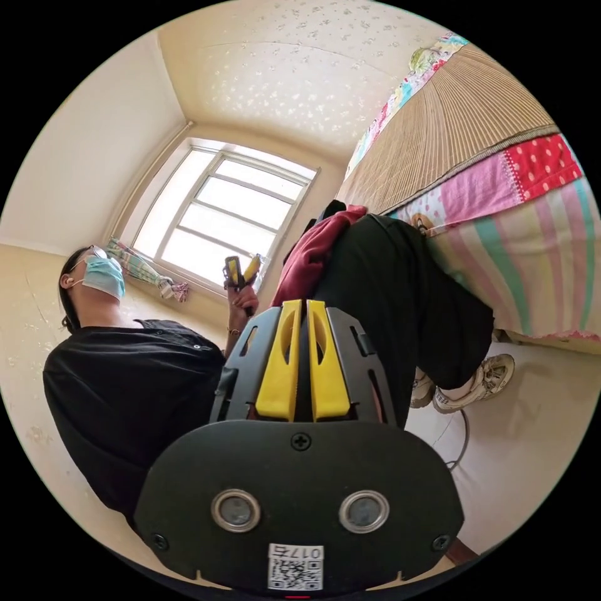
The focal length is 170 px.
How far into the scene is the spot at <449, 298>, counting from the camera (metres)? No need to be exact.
0.31
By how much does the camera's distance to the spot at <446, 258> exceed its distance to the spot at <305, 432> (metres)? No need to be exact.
0.25
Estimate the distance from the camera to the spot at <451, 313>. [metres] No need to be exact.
0.31
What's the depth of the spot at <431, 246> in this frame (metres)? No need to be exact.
0.31
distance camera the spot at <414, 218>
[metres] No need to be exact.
0.33
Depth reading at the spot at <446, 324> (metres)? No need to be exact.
0.31
